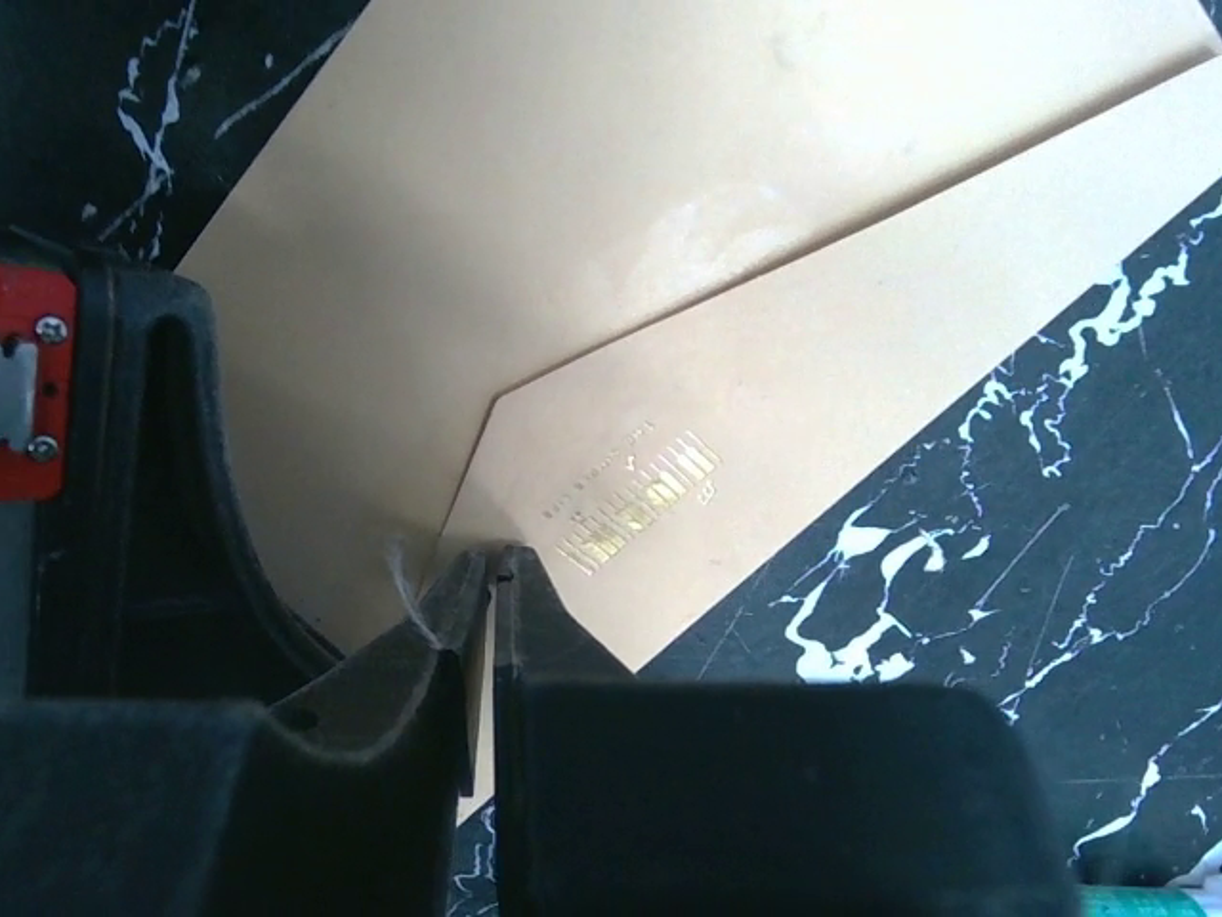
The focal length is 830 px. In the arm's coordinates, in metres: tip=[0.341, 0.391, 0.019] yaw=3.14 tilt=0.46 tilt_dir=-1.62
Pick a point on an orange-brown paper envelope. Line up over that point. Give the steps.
Orange-brown paper envelope: at (680, 447)
Where the gripper would land: (488, 560)
Offset right in the image ≈ 0.033 m
Offset up in the image ≈ 0.022 m
Image right, in the arm's axes = (cos(yaw), sin(yaw)) = (cos(3.14), sin(3.14)) = (-1.000, 0.002)
Image up, in the arm's axes = (-sin(yaw), cos(yaw)) = (-0.002, -1.000)
Move = offset right * image right + offset up * image up = 0.033 * (-1.000, 0.002) + 0.022 * (-0.002, -1.000) = (-0.033, -0.022) m
Target = tip + move = (0.341, 0.391) + (-0.033, -0.022) = (0.308, 0.369) m
Length of the move = sqrt((-0.033)^2 + (-0.022)^2) = 0.040 m
Lined up already (within 0.02 m)? 0.040 >= 0.02, so no
